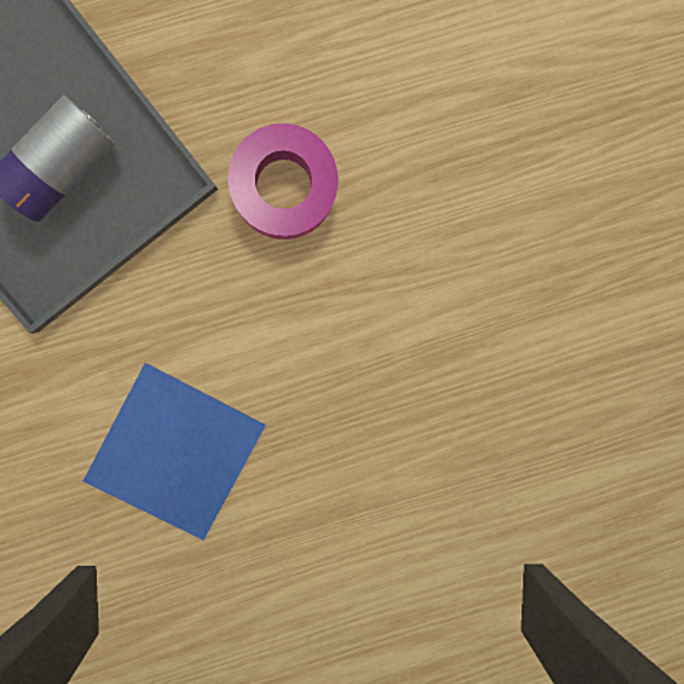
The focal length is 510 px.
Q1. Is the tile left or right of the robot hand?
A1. Left

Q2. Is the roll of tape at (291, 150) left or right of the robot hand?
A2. Left

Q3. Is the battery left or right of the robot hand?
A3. Left

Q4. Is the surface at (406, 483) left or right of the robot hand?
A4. Right

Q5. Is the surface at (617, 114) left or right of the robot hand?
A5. Right

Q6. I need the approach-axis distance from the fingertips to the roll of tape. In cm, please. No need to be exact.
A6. 18 cm

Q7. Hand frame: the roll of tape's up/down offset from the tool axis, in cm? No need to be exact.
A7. 15 cm up

